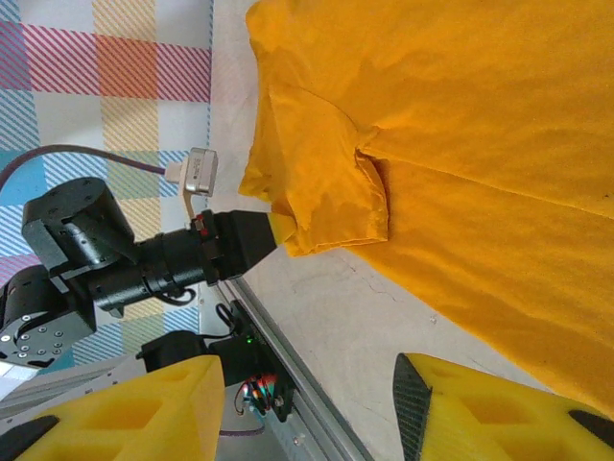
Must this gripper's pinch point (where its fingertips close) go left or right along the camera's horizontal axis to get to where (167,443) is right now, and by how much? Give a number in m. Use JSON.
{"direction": "left", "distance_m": 0.023}

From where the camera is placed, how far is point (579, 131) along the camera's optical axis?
16.7cm

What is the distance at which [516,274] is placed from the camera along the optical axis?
198 mm

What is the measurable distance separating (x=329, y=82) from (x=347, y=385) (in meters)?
0.27

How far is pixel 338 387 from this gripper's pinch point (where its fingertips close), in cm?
30.5

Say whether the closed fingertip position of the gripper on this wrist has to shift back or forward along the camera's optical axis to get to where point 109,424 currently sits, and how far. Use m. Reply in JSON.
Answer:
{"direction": "back", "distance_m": 0.024}

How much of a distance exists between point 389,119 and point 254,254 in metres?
0.18

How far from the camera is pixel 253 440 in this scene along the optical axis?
59.2 centimetres

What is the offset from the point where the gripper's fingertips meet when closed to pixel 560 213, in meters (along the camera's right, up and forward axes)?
(0.121, 0.044, 0.084)

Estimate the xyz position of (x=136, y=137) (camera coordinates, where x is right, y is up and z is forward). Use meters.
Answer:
(-0.283, 0.160, 0.639)

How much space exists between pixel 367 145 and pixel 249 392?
42.0cm

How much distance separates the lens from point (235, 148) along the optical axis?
1.784 feet

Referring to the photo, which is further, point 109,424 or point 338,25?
point 338,25

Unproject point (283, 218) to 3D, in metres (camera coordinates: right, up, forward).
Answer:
(-0.019, 0.013, 0.384)

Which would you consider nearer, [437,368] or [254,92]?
[437,368]

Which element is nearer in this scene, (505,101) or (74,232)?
(505,101)

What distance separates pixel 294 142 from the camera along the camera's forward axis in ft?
1.21

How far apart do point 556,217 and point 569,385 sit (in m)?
0.08

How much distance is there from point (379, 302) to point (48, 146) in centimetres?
55.9

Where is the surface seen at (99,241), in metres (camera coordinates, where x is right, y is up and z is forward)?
(-0.165, -0.008, 0.305)

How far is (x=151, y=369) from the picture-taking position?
1.467ft

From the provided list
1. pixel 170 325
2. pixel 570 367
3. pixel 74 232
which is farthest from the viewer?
pixel 170 325

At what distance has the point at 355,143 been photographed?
0.918ft

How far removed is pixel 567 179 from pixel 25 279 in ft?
1.33

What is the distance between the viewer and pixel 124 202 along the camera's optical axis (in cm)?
67.0

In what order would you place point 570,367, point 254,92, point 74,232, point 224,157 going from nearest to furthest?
point 570,367 → point 74,232 → point 254,92 → point 224,157

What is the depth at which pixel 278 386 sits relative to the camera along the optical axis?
47.5 centimetres
